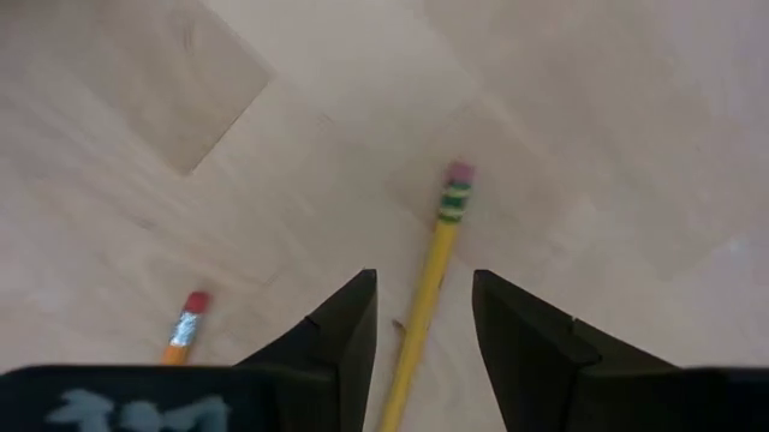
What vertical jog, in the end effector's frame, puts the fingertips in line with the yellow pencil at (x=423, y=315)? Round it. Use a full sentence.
The up/down move of the end effector in its own frame that lines it up with the yellow pencil at (x=423, y=315) is 3 cm down.

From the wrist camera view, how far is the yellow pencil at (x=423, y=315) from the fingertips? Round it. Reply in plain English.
Straight-line range from the fingertips to the yellow pencil at (x=423, y=315): 4 cm.

